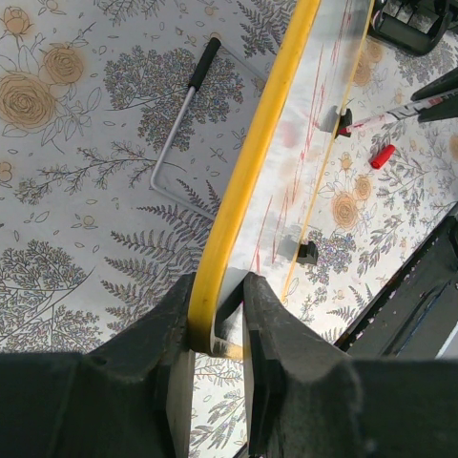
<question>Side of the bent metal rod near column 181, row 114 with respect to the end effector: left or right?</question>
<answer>Left, I think.</answer>
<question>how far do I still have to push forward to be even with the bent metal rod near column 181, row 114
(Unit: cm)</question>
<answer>Around 22 centimeters to go.</answer>
